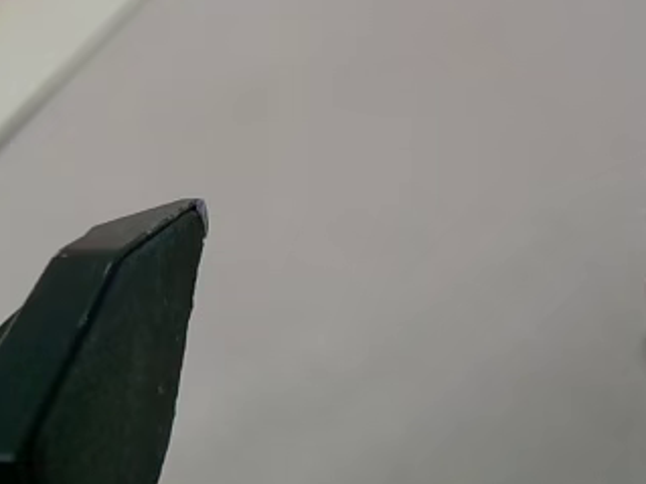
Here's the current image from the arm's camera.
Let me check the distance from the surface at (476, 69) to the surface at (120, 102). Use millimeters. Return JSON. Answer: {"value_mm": 113}
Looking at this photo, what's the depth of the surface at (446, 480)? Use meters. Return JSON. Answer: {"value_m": 0.179}
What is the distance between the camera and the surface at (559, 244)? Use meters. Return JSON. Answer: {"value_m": 0.209}
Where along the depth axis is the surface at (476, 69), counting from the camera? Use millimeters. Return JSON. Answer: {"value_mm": 244}
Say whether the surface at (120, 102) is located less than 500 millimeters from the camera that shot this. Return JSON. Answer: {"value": true}
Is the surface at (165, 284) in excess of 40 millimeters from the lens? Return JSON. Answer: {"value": true}
